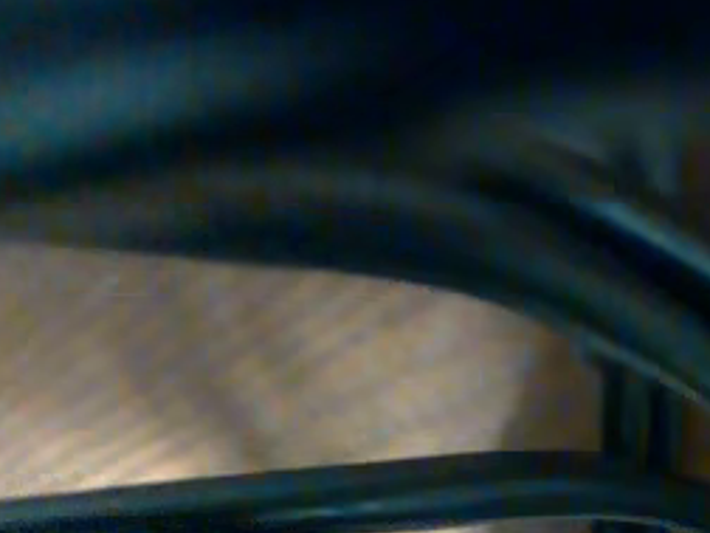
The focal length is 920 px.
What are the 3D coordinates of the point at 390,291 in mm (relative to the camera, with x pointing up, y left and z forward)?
(-3, -4, 106)

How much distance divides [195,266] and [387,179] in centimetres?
3.6

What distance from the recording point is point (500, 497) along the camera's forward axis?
3.65 inches

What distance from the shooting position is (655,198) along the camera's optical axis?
8.1cm

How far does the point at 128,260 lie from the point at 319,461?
1.51 inches

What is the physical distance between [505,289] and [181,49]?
52mm

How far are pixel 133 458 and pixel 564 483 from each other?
74mm

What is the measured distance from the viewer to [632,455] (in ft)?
0.288

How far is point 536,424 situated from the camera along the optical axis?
96mm

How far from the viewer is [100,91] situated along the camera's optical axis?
0.129 m

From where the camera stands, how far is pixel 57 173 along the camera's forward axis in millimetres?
137

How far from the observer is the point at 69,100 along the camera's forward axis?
0.436 feet

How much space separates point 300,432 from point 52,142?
0.174 feet

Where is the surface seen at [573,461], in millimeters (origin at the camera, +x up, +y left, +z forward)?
(-20, -22, 90)

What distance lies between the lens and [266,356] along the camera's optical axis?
12.0 centimetres

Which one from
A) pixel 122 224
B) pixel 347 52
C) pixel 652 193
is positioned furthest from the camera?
pixel 122 224

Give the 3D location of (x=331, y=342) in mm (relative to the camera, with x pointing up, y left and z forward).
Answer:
(-9, 2, 113)

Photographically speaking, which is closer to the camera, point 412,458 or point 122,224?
point 412,458

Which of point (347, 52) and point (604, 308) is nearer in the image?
point (604, 308)

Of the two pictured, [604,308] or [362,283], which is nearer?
[604,308]

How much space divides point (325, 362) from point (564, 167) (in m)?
0.042

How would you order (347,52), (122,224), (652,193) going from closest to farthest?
(652,193) < (347,52) < (122,224)

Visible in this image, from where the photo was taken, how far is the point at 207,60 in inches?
4.57
